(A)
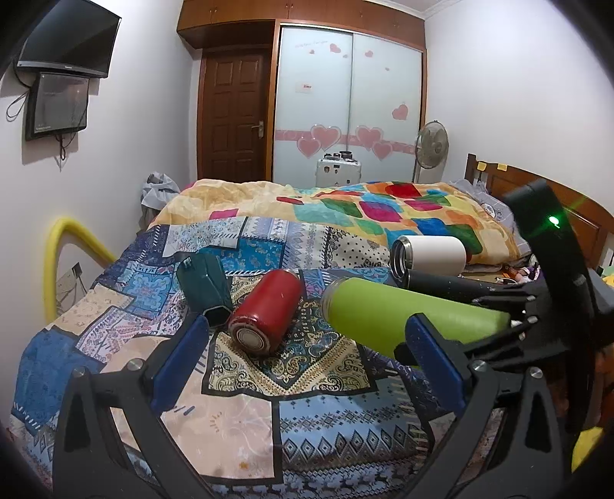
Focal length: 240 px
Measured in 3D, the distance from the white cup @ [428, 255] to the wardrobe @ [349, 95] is 2.08 meters.
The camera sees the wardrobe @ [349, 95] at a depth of 1.86 meters.
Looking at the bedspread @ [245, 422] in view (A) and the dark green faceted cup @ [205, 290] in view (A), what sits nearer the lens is the bedspread.
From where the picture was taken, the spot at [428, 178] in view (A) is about 2.05 meters away.
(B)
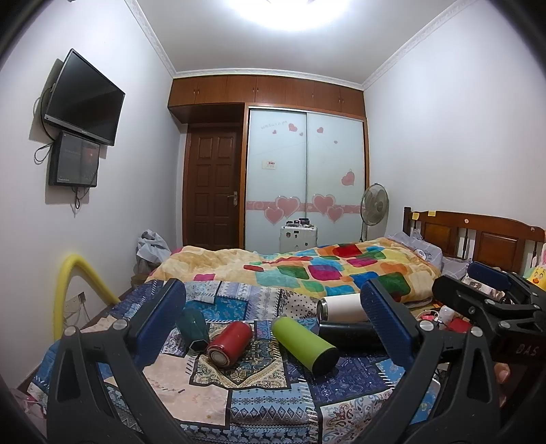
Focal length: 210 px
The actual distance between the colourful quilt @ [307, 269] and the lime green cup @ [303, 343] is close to 0.67 meters.
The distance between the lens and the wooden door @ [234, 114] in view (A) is 2.32 meters.
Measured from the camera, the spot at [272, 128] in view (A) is 1.92 meters away.
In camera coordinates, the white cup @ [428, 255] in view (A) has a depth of 0.36 meters.
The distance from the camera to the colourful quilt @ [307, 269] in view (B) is 1.00 meters.
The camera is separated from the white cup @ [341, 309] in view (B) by 0.46 meters.
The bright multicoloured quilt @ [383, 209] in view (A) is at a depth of 0.89 meters.
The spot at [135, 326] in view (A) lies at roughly 0.36 meters from the camera.
